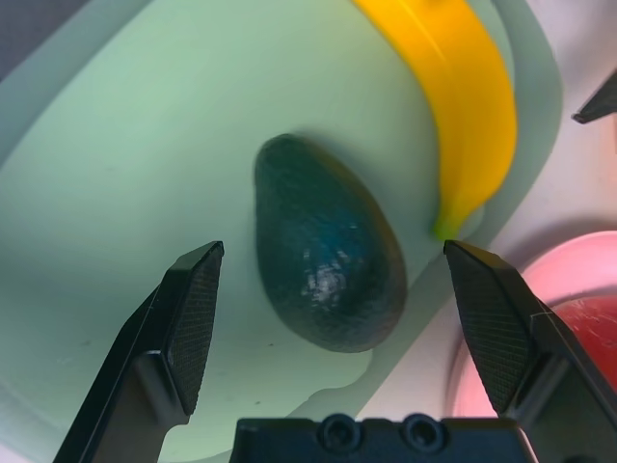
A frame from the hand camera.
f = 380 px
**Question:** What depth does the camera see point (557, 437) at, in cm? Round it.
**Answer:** It's 7 centimeters away.

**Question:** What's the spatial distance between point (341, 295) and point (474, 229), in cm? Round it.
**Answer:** It's about 10 centimeters.

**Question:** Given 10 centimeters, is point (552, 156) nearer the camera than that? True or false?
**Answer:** False.

